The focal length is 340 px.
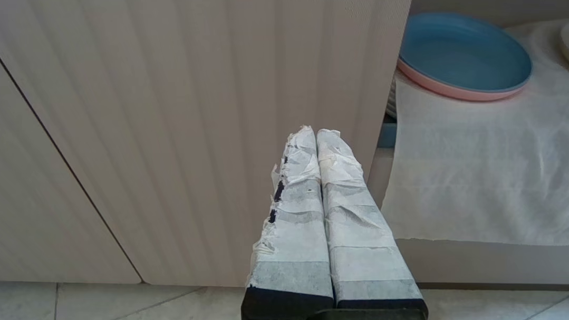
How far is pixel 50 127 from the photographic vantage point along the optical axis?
1.331 feet

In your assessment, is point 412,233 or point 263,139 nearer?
point 263,139

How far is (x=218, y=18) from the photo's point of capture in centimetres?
31.0

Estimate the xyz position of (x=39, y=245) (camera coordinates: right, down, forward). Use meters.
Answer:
(-0.433, 0.152, 0.602)

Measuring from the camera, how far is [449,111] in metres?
0.432

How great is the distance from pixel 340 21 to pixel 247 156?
0.195 m

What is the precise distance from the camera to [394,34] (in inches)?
12.43

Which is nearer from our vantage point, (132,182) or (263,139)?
(263,139)

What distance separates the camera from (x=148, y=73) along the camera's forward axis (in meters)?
0.350

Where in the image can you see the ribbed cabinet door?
(160, 100)

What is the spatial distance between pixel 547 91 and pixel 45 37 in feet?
1.983

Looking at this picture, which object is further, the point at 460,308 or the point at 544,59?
the point at 460,308

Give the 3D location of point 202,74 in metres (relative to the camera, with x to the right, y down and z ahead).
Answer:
(-0.083, -0.087, 0.349)

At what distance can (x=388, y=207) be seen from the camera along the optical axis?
1.688ft

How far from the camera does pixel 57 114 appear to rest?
392 millimetres

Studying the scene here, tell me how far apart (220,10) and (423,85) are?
273mm

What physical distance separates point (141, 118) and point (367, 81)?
10.02 inches

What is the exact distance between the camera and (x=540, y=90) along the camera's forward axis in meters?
0.460
